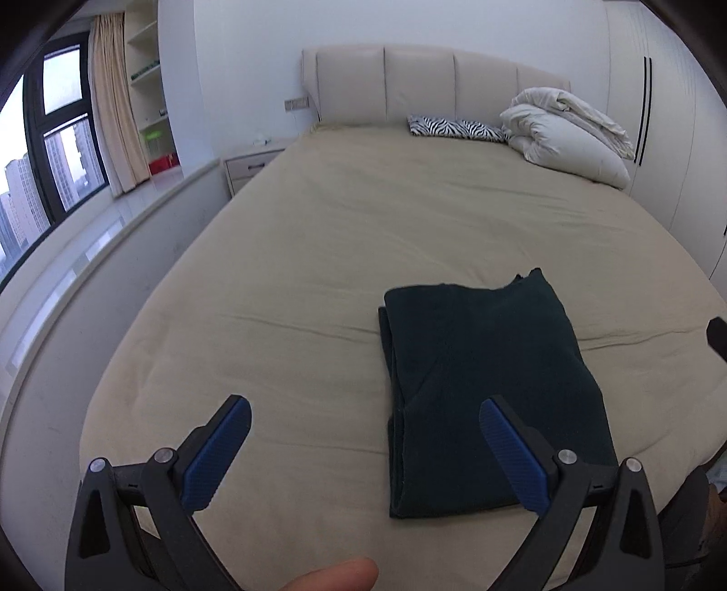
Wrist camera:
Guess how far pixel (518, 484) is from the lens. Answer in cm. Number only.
6.9

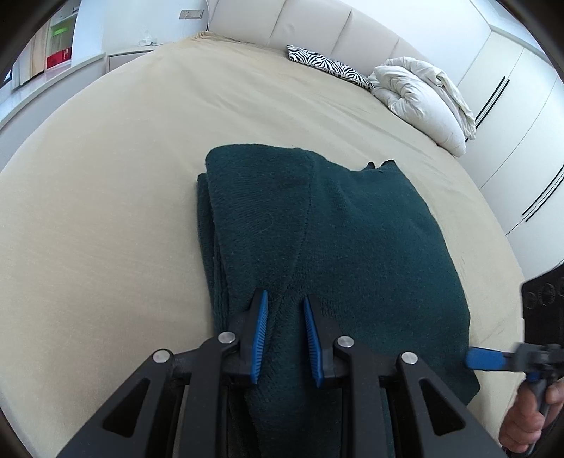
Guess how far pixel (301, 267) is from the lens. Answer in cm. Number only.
12.9

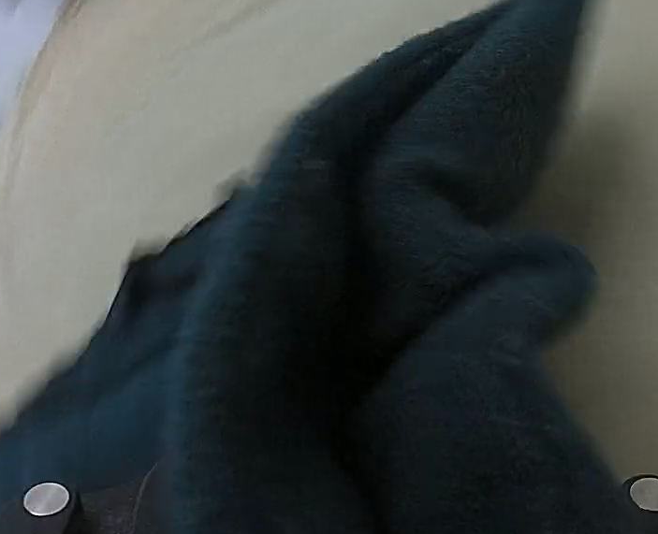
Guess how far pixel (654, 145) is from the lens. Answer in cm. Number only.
17.5

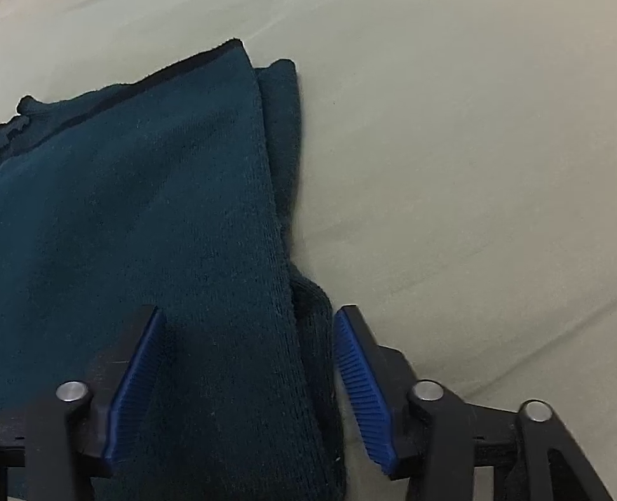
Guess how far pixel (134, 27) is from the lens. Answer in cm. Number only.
32.3

